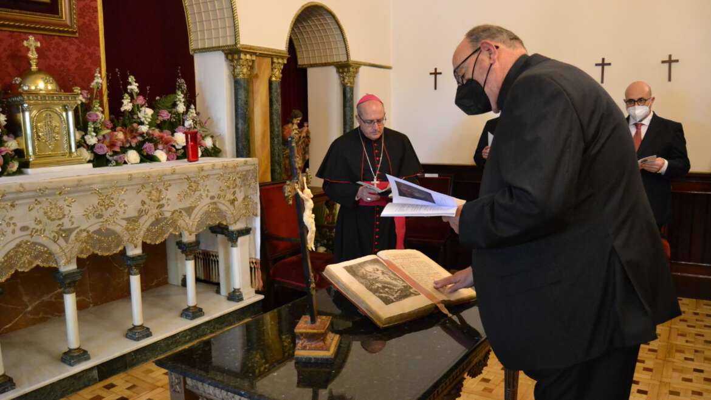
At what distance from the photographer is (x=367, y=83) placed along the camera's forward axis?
6828 millimetres

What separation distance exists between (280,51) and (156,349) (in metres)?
2.90

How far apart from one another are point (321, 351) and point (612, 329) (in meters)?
0.84

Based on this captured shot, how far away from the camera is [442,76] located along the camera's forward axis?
6.90m

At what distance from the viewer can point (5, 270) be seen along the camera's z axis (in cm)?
309

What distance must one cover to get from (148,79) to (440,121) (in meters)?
3.52

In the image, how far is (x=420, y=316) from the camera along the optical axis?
208cm

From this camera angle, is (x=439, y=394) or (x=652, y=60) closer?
(x=439, y=394)

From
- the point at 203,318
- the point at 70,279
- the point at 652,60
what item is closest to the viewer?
the point at 70,279

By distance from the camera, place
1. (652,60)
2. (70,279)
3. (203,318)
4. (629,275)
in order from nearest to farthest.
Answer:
(629,275), (70,279), (203,318), (652,60)

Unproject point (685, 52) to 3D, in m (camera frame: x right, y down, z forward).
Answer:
(3.27, -1.46, 5.55)

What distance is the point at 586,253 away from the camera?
1.52m

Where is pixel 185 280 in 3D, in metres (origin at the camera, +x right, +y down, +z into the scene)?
(-1.54, 0.73, 5.05)

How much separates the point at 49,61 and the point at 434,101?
4384 mm

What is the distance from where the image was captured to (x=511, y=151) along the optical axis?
1.50 metres

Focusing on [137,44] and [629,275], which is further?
[137,44]

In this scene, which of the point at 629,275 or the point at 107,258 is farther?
the point at 107,258

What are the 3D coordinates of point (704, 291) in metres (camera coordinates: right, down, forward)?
(3.48, 0.91, 5.57)

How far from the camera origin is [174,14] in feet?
17.0

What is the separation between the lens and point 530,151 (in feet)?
4.76

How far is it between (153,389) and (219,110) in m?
2.45

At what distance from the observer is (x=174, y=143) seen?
4.41 metres

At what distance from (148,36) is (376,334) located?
4142mm
